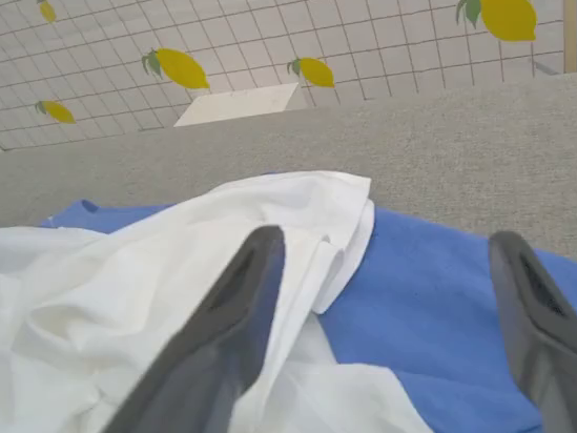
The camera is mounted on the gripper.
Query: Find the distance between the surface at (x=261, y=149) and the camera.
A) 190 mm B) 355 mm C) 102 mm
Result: B) 355 mm
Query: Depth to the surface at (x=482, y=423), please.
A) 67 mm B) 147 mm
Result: B) 147 mm
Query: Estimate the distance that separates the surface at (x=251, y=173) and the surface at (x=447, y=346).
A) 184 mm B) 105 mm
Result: A) 184 mm
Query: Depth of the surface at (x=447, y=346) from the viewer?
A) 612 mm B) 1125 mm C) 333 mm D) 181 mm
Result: D) 181 mm
